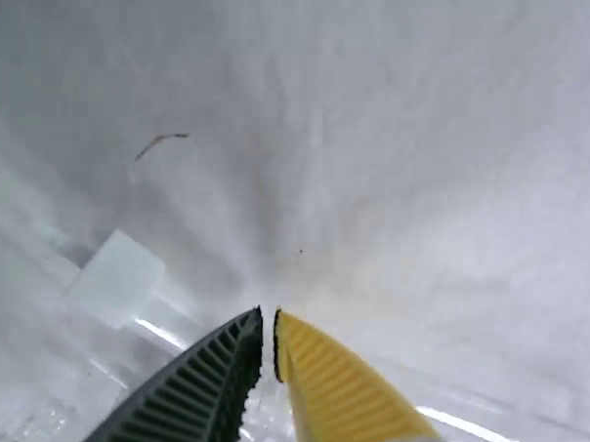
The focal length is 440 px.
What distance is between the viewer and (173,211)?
5.02 inches

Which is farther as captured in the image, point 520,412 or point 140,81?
point 520,412

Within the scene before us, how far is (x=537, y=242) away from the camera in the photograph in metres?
0.128

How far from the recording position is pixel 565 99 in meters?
0.108

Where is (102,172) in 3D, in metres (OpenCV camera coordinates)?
(-0.053, -0.014, 0.123)

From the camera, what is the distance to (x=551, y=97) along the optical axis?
0.108 m

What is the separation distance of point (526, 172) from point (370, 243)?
45mm

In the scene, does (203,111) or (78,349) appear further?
(78,349)

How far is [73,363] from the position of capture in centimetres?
15.9

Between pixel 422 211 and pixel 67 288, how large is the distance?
11.3 cm

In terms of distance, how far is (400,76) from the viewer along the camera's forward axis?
0.352 ft

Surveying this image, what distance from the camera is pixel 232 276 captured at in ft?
0.452

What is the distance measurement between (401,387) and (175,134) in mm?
116

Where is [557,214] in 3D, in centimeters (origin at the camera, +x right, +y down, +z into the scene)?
(7.3, -0.2, 12.3)

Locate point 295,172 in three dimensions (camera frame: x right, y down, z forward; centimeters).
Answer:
(0.0, -1.3, 12.0)

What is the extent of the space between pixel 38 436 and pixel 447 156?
7.42 inches

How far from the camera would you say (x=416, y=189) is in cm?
12.1

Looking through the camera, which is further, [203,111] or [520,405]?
[520,405]

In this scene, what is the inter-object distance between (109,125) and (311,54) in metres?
0.055

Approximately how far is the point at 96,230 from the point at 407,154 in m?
0.093

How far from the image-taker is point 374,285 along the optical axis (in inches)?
5.40
